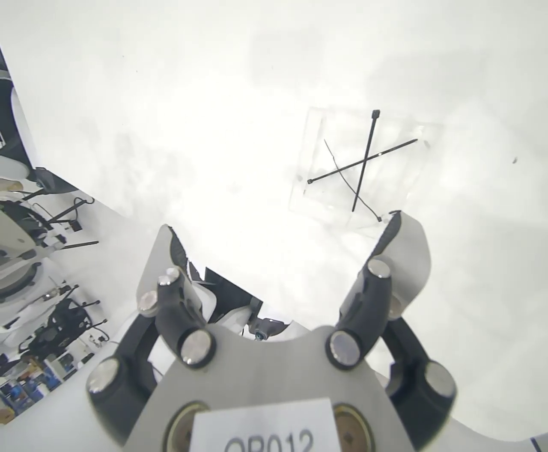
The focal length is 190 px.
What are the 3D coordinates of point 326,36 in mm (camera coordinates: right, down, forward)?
(33, -148, 161)

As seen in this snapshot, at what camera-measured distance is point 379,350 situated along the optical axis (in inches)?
9.69

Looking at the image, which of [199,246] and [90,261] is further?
[90,261]

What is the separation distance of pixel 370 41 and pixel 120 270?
8.390 feet

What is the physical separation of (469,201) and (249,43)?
24.7cm

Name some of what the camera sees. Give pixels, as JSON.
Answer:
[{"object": "clear square plate", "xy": [398, 141]}]

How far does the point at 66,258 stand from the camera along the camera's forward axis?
90.06 inches

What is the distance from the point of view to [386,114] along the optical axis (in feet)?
0.540

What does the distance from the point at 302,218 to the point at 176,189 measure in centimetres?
21.8

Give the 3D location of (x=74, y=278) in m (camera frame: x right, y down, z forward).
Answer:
(-2.725, 0.854, 2.443)

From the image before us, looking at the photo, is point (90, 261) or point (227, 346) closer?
point (227, 346)

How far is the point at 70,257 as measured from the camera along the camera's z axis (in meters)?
2.239

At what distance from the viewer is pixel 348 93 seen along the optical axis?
0.170 meters

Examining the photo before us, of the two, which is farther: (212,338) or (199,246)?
(199,246)

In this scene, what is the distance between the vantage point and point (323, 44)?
0.538 ft

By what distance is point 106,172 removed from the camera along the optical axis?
1.210 feet

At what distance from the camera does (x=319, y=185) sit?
0.695 ft

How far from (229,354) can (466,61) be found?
8.77 inches
